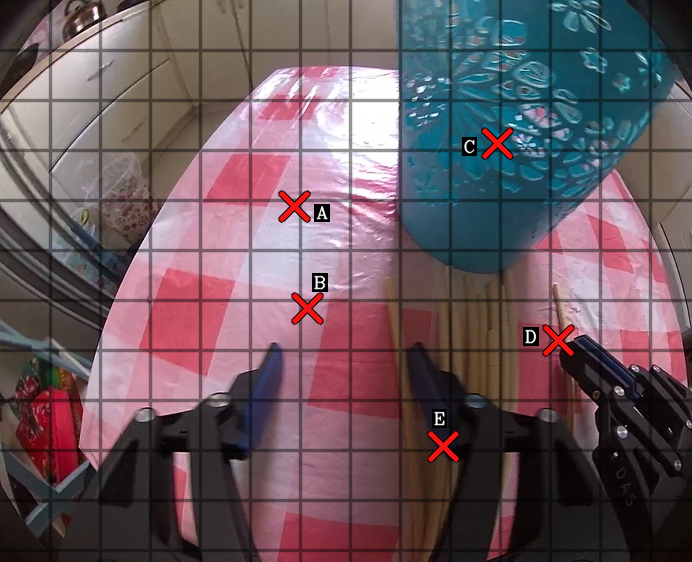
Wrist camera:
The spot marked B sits 13.2cm from the camera.
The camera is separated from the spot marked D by 11.7cm.
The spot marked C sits 6.2cm from the camera.
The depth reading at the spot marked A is 16.1cm.
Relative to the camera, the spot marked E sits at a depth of 6.6cm.
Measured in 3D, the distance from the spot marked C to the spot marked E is 9.2cm.
